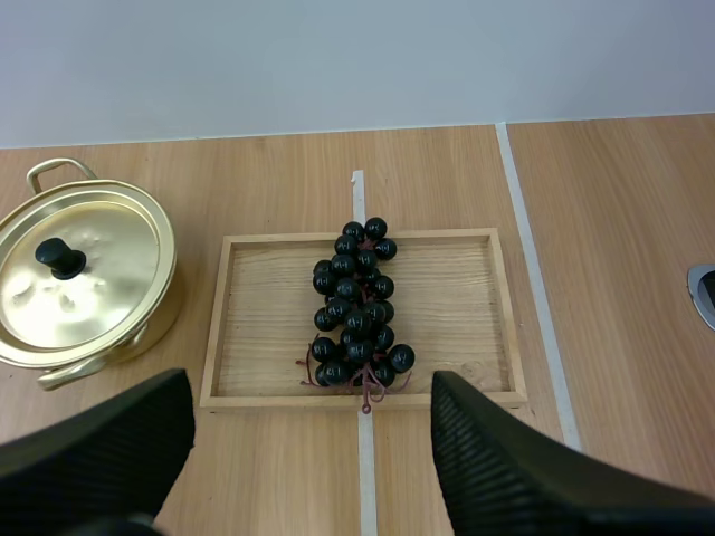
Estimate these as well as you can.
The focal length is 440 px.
How far does the camera sit from the point at (199, 490)? Answer: 344 millimeters
I want to know how far the point at (21, 517) is from the camera. Answer: 62 millimeters
Depth to the point at (325, 190), please. Answer: 466 millimeters
Is the point at (153, 230) farther from the camera than the point at (161, 165)? Answer: no
Distance from the point at (141, 219) to the point at (153, 230)? Answer: 18 millimeters
